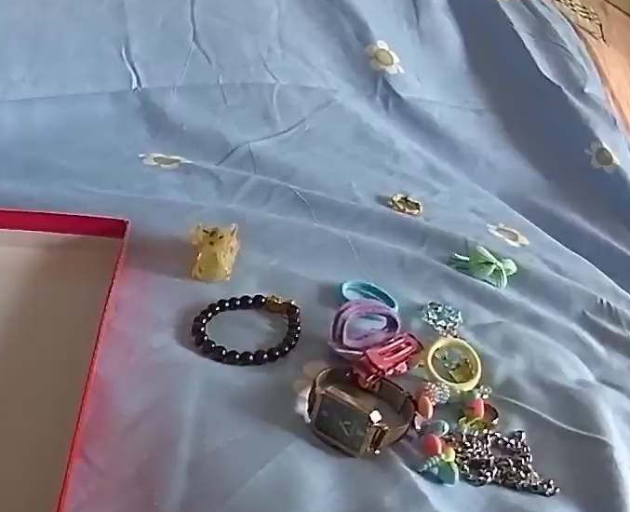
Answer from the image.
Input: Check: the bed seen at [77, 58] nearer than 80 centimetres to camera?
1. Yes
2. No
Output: 1. Yes
